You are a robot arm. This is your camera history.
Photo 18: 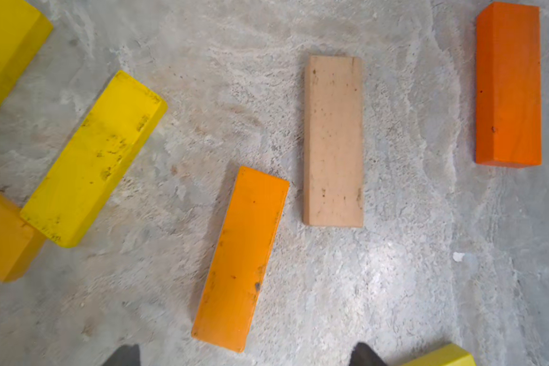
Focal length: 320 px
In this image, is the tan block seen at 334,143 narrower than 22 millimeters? No.
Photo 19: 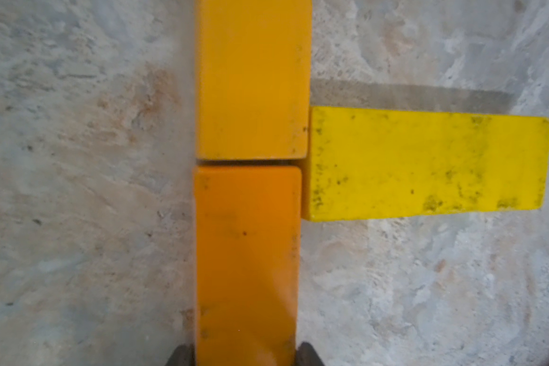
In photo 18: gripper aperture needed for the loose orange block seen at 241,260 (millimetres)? 27
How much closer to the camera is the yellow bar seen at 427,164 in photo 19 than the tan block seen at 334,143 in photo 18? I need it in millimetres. 76
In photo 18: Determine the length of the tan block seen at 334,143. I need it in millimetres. 87
